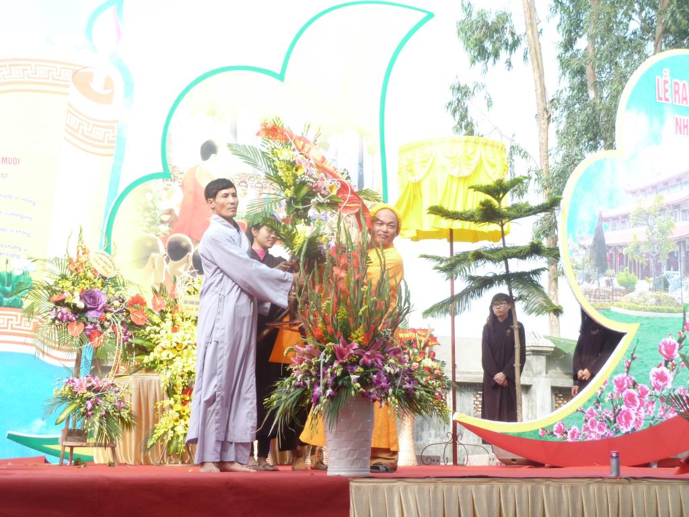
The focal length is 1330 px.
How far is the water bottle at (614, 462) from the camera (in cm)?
667.3
